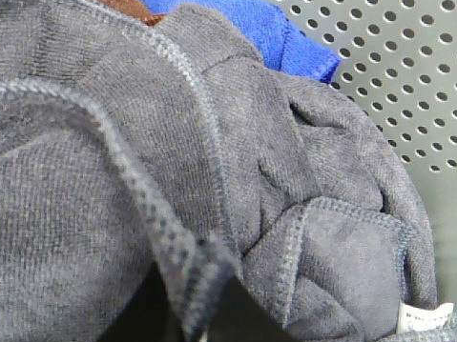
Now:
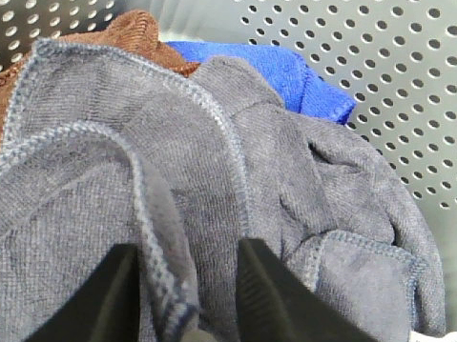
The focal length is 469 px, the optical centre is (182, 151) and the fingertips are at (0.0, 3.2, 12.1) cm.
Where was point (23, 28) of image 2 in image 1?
out of view
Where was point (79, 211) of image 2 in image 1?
[20, 183]
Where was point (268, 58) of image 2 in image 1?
[244, 11]
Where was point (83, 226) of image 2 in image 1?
[25, 200]
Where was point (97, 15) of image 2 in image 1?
out of view
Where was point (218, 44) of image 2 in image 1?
out of view
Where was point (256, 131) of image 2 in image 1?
[230, 89]
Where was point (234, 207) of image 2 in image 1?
[207, 174]
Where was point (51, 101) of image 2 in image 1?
out of view
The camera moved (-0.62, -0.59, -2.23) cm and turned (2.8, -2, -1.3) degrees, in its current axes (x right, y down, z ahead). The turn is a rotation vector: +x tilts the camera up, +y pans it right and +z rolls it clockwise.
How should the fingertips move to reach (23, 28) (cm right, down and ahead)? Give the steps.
Same point in image 1: out of view, so can't triangulate
Depth by eye ≈ 19.0 cm
Right of the camera = (x − centre x) × depth / focal length = (23 − 182) × 19.0 / 469 = -6.4 cm
Down from the camera = (y − centre y) × depth / focal length = (28 − 151) × 19.0 / 469 = -5.0 cm
From the fingertips = (right, down, depth) − fingertips = (-6.4, -5.0, 19.0) − (0.0, 3.2, 12.1) = (-6.4, -8.2, 6.9) cm
Would closing now pinch that exact spot? no
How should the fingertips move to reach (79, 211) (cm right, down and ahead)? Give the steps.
Same point in image 1: (20, 183)
Lens distortion: small
Corrected for the turn = (20, 183) rotated by (-2.8, 2, 1.3) degrees = (37, 202)
Disparity in x = 37 − 79 = -42 px
Pixels from centre = 37 − 182 = -145 px
Depth = (focal length × move right − pixels from centre × move ahead) / disparity = (469 × (-0.62) − (-145) × (-2.23)) / (-42) = (-290.78 − 323.35) / (-42) = -614.13 / (-42) = 14.6 cm
Right of the camera = (x − centre x) × depth / focal length = (79 − 182) × 14.6 / 469 = -3.2 cm
Down from the camera = (y − centre y) × depth / focal length = (211 − 151) × 14.6 / 469 = 1.9 cm
From the fingertips = (right, down, depth) − fingertips = (-3.2, 1.9, 14.6) − (0.0, 3.2, 12.1) = (-3.2, -1.3, 2.5) cm
Would closing now pinch that exact spot? no
